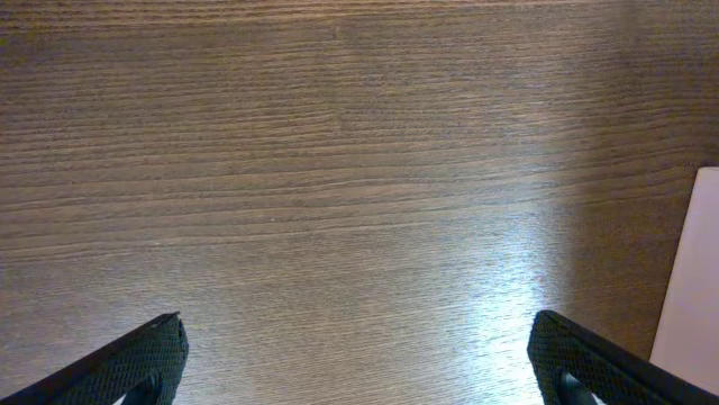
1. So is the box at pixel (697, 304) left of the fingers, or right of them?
Right.
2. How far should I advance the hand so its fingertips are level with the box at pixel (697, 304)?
3.4in.
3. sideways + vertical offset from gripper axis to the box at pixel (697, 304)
7.5in right / 2.7in down.
